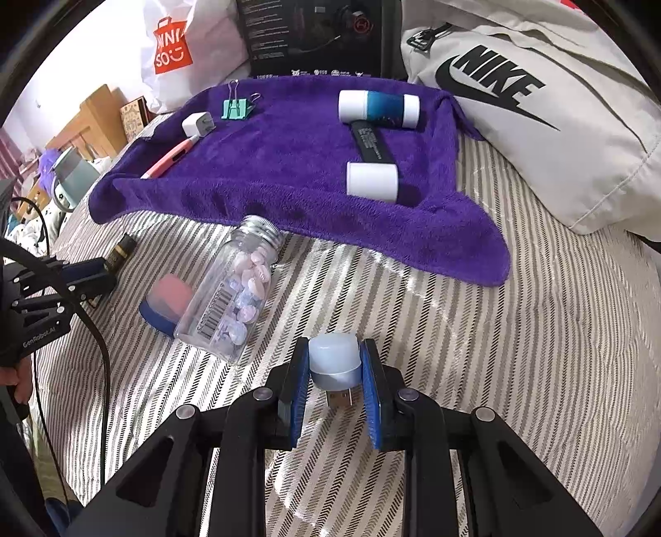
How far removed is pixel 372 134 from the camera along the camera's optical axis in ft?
0.63

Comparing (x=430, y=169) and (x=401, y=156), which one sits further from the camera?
(x=401, y=156)

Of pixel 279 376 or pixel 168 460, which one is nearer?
pixel 168 460

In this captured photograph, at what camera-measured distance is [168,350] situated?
5.39 inches

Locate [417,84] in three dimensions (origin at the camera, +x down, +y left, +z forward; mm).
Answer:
(-213, -89, 205)

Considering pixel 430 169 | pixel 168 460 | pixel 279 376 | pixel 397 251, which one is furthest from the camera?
pixel 430 169

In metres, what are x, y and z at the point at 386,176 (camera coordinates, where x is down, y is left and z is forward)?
(-0.065, -0.031, 0.146)

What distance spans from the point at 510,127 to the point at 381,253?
0.17 metres

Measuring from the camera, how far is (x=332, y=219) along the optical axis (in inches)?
5.47

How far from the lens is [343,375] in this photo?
101 mm

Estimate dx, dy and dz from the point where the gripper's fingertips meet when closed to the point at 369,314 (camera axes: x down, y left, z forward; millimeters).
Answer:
(-18, -17, 11)

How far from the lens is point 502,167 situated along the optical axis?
0.639 feet

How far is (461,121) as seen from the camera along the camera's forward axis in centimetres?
20.7

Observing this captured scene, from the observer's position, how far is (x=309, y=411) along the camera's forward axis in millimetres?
118

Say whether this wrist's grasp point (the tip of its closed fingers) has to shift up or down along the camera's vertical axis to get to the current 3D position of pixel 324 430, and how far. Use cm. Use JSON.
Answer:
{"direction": "down", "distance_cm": 3.9}

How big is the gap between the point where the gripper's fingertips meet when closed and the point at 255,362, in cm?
4.7

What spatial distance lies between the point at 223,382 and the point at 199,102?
361 mm

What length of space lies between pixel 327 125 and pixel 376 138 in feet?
0.21

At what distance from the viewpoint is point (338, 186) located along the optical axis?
180 mm

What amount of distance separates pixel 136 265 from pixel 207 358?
0.389ft

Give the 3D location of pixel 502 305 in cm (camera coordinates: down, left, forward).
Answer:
(1.5, -10.5, 13.5)

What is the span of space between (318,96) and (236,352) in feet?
0.94

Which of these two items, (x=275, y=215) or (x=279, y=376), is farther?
(x=275, y=215)

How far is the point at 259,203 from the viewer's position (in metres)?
0.15

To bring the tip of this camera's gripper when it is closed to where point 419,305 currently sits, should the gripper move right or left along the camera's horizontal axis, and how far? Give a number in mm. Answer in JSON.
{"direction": "right", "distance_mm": 47}

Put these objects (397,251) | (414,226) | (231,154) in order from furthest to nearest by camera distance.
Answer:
(231,154), (397,251), (414,226)

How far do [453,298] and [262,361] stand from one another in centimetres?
11.6
